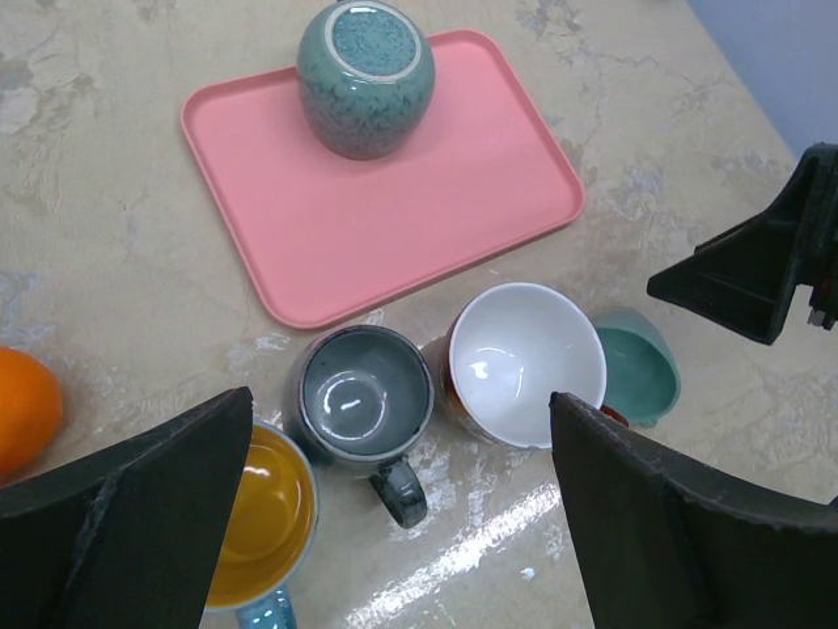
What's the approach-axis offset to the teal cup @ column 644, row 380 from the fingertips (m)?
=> 0.149 metres.
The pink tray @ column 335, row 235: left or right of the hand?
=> Left.
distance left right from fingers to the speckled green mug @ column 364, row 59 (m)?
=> 0.035 metres left.
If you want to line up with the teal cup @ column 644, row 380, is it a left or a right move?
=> Right.
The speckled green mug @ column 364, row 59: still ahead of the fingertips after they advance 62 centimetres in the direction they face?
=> Nope.
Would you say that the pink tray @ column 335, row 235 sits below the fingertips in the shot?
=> Nope.
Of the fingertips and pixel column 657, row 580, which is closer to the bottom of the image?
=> Pixel column 657, row 580.
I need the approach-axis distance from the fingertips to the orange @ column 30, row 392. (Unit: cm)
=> 7.7 centimetres.
